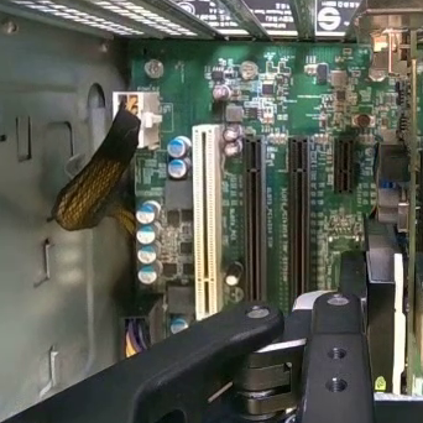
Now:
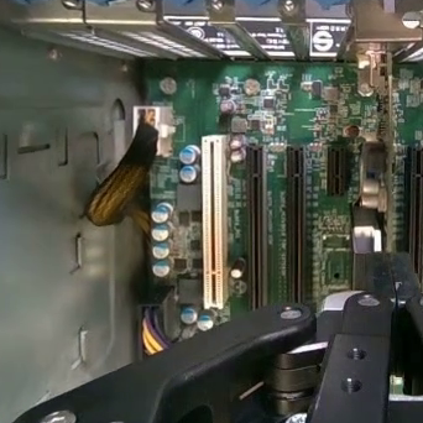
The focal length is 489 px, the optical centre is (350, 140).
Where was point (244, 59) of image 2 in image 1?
[240, 39]
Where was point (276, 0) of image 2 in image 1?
out of view
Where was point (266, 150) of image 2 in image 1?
[265, 142]
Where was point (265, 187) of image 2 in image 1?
[264, 183]
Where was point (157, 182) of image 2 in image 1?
[143, 178]
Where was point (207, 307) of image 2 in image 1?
[199, 317]
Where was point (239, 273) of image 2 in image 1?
[235, 280]
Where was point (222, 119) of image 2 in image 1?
[215, 106]
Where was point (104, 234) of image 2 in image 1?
[80, 237]
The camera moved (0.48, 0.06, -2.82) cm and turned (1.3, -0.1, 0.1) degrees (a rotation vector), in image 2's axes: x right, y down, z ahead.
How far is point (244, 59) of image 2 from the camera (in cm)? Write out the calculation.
In image 1: (240, 39)
Lens distortion: small
Corrected for the turn = (240, 39) rotated by (-1.3, 0.1, -0.1) degrees = (241, 51)
Shift in y = 51 - 59 = -8 px, too small to triangulate
Estimated depth: about 24.8 cm
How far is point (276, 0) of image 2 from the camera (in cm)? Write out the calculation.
In image 1: out of view, so can't triangulate
Estimated depth: about 13.7 cm
